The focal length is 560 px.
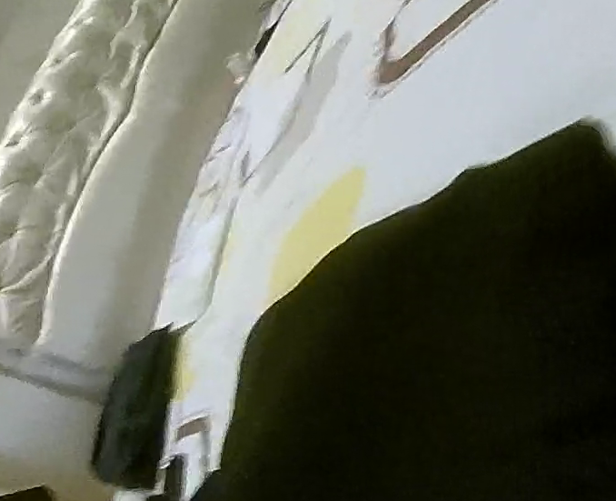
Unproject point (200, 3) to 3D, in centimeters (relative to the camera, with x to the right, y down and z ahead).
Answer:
(-34.0, -70.2, 146.8)

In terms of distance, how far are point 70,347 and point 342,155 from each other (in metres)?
0.897

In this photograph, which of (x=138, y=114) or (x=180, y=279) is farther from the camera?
(x=138, y=114)

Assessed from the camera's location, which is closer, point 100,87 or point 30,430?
point 30,430

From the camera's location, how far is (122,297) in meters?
1.183

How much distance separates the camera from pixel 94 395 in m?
1.089

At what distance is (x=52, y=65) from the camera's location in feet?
4.617

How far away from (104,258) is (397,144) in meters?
0.993

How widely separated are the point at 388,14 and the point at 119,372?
31.13 inches

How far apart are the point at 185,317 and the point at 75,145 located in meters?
0.673

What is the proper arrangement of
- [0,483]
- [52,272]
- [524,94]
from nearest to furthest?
[524,94], [0,483], [52,272]

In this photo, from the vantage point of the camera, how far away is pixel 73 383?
42.92 inches

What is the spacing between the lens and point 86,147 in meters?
1.315

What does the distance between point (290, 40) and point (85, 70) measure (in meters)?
0.671

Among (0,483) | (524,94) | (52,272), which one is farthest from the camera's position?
(52,272)

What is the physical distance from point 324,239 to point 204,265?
52.7cm

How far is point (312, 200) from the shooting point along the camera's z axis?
1.610 feet

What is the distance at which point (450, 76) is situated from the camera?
0.327 metres

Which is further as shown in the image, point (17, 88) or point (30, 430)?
point (17, 88)

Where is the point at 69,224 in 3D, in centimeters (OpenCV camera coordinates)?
(-56.4, -8.3, 123.0)

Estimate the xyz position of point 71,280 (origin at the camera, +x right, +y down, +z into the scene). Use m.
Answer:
(-0.535, 0.042, 1.175)

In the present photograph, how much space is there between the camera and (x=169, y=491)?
0.700 metres

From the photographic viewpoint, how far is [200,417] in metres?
0.628
